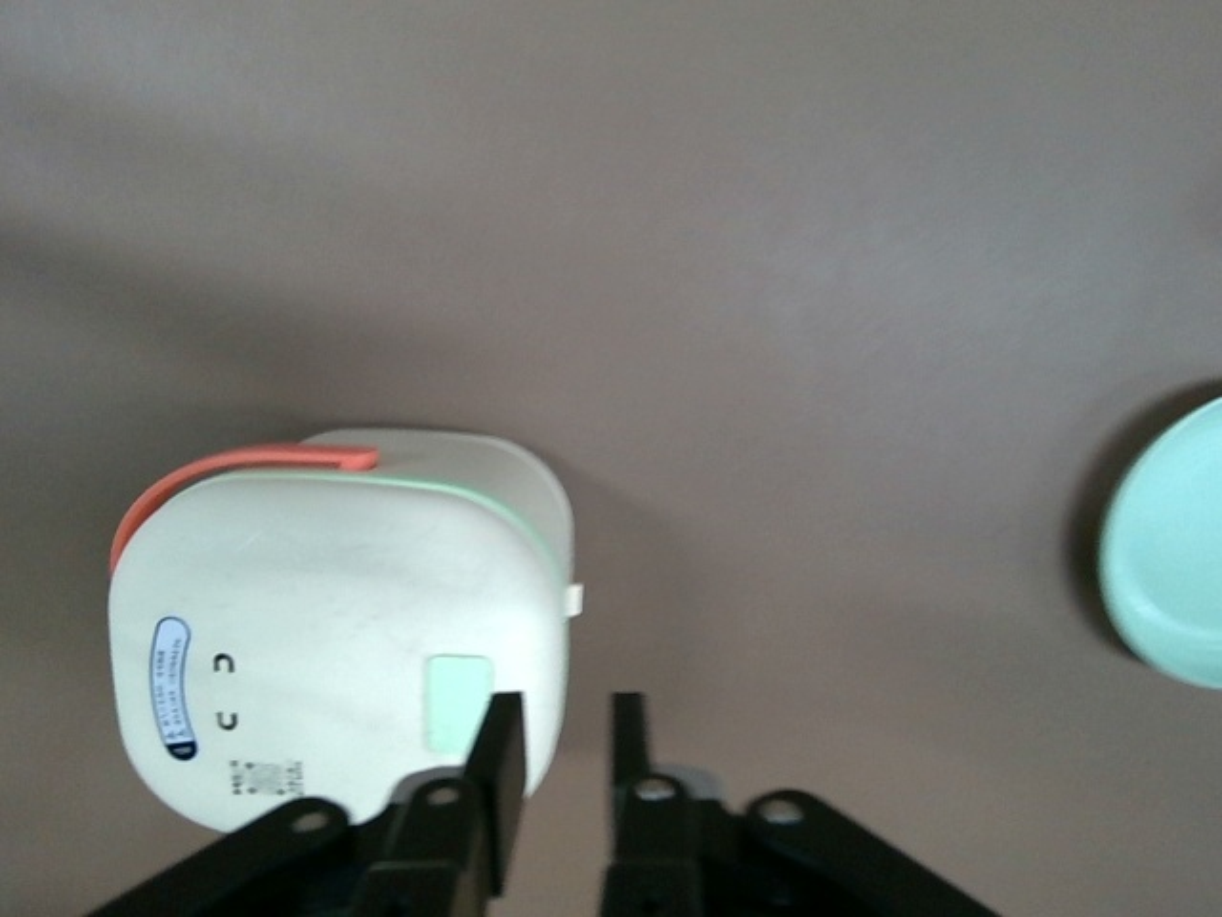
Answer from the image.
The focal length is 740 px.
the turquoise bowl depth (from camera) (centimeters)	46
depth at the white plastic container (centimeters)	29
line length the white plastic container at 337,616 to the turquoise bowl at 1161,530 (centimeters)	49
